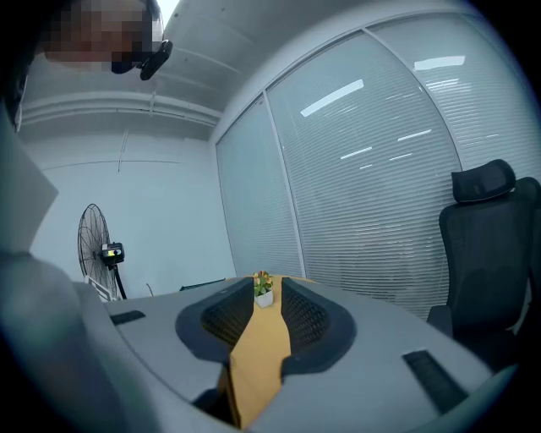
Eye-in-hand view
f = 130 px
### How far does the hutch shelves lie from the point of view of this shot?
I can't tell, because I don't see any hutch shelves.

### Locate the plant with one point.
262,287

